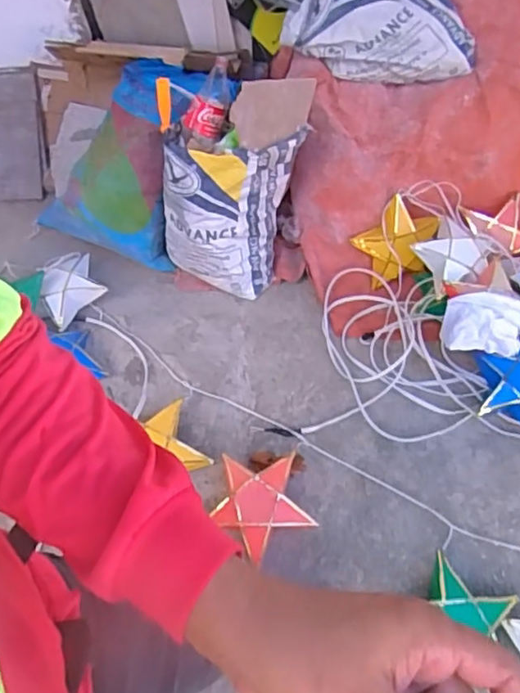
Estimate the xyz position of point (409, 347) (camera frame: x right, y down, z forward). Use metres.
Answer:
(0.400, -0.001, 1.618)

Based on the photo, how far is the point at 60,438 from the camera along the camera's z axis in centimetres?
32.0

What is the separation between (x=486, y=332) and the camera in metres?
1.495

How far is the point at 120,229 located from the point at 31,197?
1.611 feet

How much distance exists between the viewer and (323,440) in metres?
1.528

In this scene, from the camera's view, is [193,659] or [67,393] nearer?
[67,393]

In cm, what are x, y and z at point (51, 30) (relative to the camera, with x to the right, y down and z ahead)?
(-66.4, -100.4, 184.7)

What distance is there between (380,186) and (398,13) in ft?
1.495

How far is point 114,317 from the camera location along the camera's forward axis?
1.720 meters

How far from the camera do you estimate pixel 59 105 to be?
1.985 meters

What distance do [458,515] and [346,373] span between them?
0.441 m

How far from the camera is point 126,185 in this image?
1657 mm

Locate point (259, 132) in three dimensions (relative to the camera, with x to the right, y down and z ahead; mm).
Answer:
(-3, -545, 1497)

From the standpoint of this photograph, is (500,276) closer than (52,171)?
Yes

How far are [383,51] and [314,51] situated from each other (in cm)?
19.7

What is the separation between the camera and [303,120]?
152.3cm

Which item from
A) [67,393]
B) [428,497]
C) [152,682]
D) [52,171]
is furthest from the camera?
[52,171]

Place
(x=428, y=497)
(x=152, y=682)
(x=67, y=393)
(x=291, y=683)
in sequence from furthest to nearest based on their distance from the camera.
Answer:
(x=428, y=497)
(x=152, y=682)
(x=67, y=393)
(x=291, y=683)

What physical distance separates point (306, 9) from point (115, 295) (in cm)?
96.8

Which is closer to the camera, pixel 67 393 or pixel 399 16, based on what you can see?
pixel 67 393

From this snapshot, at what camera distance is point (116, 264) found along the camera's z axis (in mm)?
1812

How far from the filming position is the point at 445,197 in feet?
5.719

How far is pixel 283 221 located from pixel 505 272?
2.157 feet
